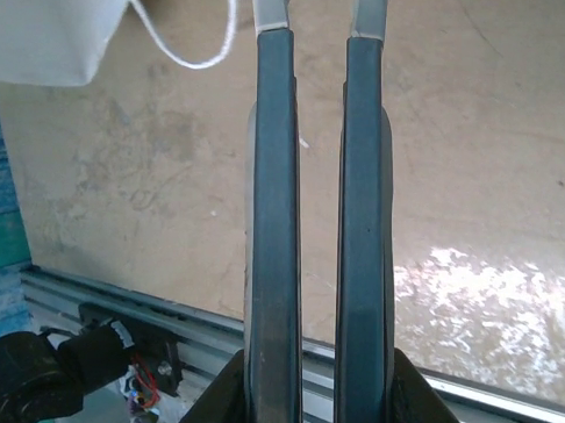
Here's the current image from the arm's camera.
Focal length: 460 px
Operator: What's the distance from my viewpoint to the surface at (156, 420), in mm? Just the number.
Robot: 531
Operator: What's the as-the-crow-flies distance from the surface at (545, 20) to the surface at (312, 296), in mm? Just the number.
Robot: 218
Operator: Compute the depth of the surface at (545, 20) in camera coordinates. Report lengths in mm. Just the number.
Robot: 193
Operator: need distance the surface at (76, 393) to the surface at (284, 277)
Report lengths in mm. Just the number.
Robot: 446
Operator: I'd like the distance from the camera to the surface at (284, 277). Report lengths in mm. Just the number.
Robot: 82
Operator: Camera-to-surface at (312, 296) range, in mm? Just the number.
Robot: 324
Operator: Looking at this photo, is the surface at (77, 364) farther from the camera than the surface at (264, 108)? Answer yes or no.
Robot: Yes
